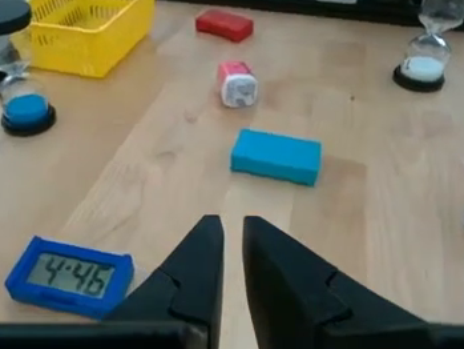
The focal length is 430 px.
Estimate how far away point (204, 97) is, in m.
0.399
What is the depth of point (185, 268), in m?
0.075
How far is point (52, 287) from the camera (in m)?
0.232
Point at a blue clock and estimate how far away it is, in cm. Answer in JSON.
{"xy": [68, 272], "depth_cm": 24.0}
